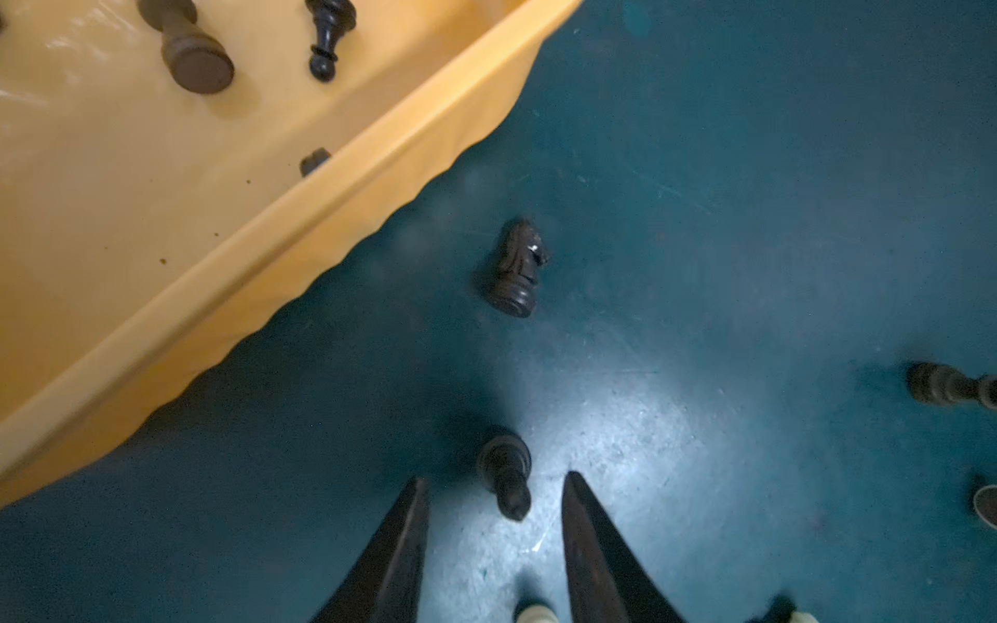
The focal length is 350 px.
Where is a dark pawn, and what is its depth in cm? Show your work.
Pixel: (504, 474)
Edges: (503, 432), (503, 516)
Size in pixels = 516 - 432 = 84 px
Physical size: about 2.6 cm
Distance = focal length * physical size / size in pixels = 350 * 2.6 / 84 = 10.8 cm
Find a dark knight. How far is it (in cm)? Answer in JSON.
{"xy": [517, 270], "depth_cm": 11.5}
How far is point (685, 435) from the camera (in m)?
0.128
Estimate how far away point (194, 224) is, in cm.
11.3
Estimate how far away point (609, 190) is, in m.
0.130
